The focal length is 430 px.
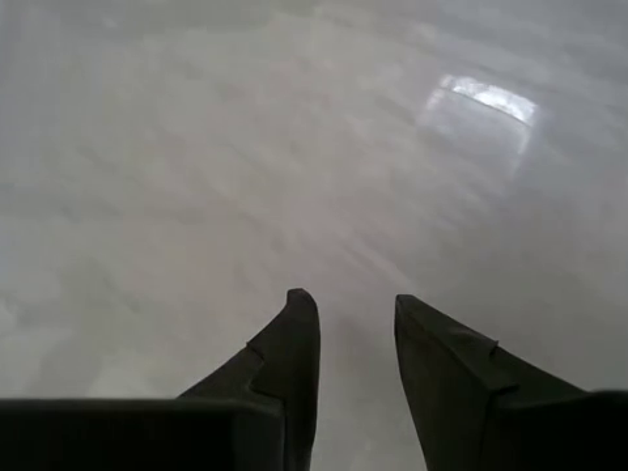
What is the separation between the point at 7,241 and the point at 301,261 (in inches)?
6.27

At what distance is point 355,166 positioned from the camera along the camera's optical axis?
0.134 metres

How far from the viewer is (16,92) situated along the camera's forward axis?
0.664ft

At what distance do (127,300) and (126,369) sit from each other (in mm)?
29

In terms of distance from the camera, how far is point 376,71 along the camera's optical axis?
0.131m

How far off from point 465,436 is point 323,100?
10.7cm

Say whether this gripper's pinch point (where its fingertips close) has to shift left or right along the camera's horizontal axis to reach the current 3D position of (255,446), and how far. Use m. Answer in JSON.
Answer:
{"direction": "left", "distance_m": 0.018}

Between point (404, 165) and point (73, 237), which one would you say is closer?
point (404, 165)

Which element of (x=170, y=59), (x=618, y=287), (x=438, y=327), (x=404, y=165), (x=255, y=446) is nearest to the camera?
(x=255, y=446)

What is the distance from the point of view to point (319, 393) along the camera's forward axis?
0.138 m

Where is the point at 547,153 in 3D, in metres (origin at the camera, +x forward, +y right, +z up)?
(0.112, 0.063, 0.022)

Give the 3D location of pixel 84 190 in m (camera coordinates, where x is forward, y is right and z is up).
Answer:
(0.183, -0.100, 0.020)

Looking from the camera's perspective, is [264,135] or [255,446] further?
[264,135]

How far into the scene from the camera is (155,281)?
166 millimetres

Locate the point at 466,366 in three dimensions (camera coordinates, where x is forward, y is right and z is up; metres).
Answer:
(0.066, 0.024, -0.021)

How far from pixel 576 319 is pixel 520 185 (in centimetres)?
3.8

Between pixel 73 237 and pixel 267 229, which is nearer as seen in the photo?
pixel 267 229

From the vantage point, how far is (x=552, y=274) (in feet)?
0.365

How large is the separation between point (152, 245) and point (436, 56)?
0.405 ft

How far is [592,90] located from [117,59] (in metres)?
0.173

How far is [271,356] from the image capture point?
7.0 cm

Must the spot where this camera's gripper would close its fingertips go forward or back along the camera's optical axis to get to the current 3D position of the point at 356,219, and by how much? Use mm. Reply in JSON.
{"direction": "forward", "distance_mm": 24}

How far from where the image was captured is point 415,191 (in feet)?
0.414

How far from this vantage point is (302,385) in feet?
0.243

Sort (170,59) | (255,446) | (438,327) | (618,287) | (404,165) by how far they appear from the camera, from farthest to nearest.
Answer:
1. (170,59)
2. (404,165)
3. (618,287)
4. (438,327)
5. (255,446)

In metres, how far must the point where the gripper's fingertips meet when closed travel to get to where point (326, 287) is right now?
0.029

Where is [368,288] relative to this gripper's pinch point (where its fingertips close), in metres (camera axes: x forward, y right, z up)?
(0.023, 0.006, 0.002)
